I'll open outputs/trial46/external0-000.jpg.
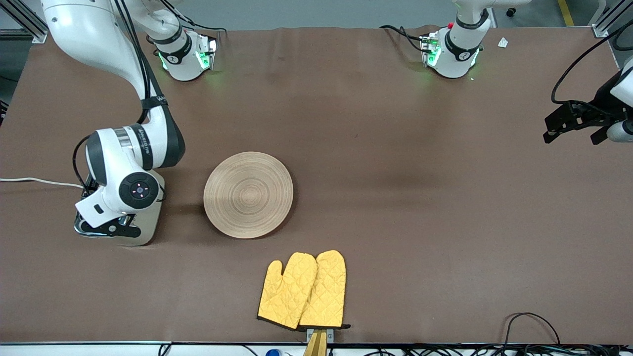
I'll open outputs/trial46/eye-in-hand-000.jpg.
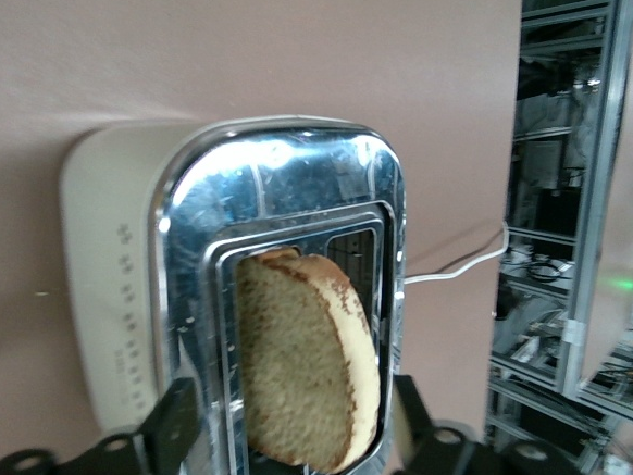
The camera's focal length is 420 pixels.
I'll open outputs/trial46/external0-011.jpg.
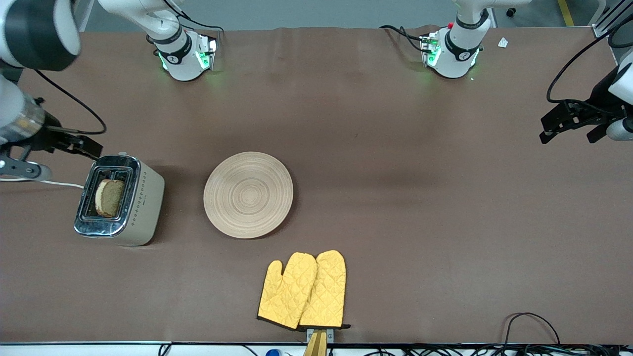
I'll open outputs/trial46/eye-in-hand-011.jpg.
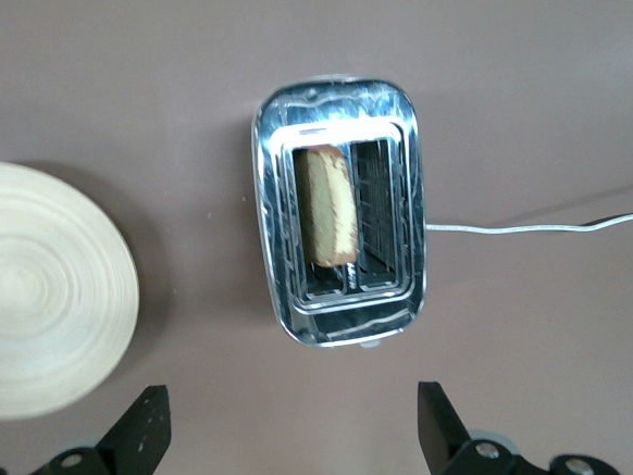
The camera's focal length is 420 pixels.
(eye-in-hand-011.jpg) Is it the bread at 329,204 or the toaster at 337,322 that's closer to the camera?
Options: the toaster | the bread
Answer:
the bread
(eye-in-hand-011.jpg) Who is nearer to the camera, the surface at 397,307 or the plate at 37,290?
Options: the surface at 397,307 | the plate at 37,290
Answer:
the surface at 397,307
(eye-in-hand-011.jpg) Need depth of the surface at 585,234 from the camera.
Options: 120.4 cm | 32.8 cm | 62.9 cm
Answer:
62.9 cm
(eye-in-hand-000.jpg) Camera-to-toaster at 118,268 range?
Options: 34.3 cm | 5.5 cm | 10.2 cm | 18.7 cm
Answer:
18.7 cm
